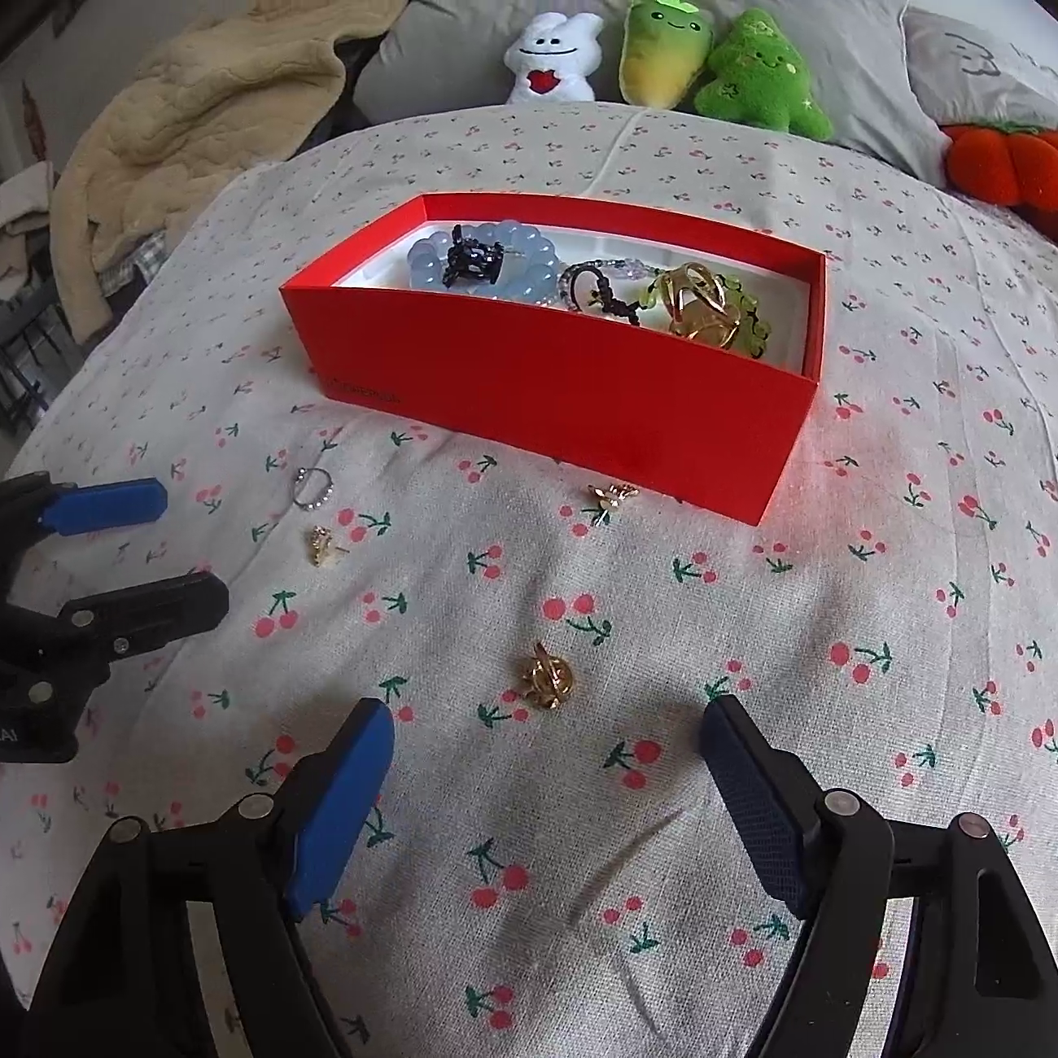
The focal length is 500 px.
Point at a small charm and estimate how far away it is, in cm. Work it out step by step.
Pixel: (548, 677)
Edge pixels: (527, 665), (568, 696)
Size in the image = sqrt((568 - 527)**2 + (696 - 665)**2) = 51 px
True size ~ 1.3 cm
Depth = focal length * true size / size in the image = 500 * 1.3 / 51 = 12.7 cm
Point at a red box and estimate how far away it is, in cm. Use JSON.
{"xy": [653, 409], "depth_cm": 12.4}
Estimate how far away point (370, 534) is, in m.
0.150
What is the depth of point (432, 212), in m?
0.183
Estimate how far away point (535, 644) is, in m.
0.128
